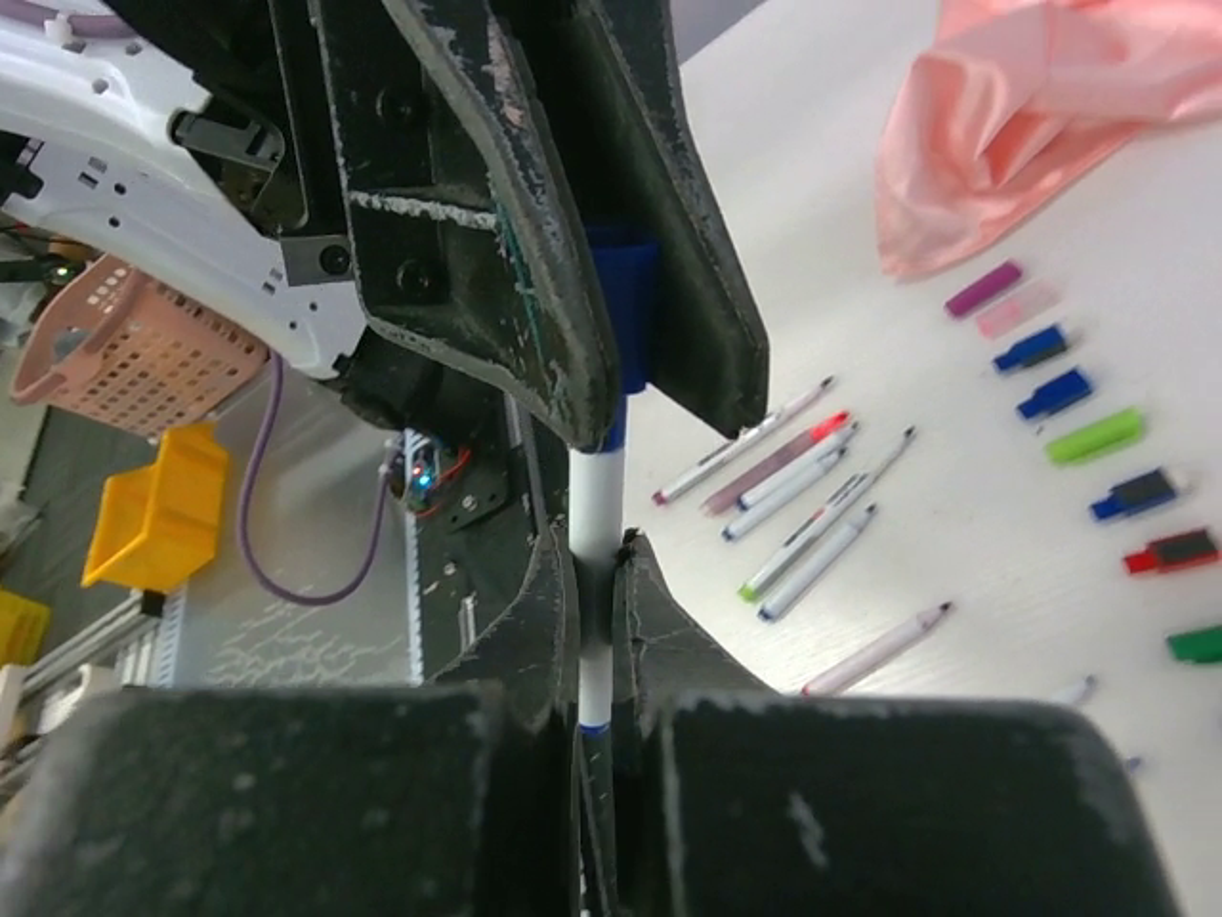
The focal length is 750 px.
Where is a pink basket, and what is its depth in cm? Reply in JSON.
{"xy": [149, 358], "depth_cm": 84.7}
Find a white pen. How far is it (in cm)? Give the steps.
Location: (791, 591)
Edges: (763, 620), (874, 504)
Size in pixels = sqrt((874 - 763)**2 + (620 - 504)**2) = 161 px
Real size ~ 8.8 cm
Depth = focal length * real size / size in pixels = 750 * 8.8 / 161 = 41.0 cm
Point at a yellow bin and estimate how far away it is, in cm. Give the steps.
Location: (159, 520)
Edges: (146, 589), (167, 432)
Size in pixels = sqrt((167 - 146)**2 + (589 - 432)**2) = 158 px
Real size ~ 17.0 cm
Depth = focal length * real size / size in pixels = 750 * 17.0 / 158 = 80.7 cm
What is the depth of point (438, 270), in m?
0.139
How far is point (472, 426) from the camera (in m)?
0.606
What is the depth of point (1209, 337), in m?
0.349
